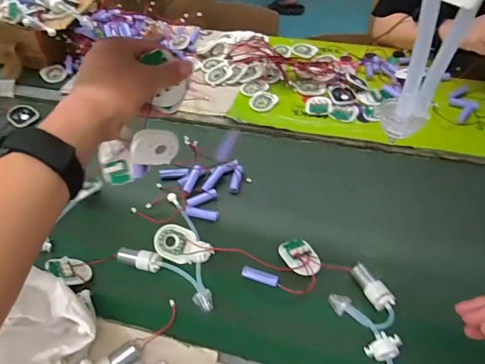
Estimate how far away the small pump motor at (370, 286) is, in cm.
50.4
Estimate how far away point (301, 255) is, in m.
0.534
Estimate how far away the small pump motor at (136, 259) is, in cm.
55.3
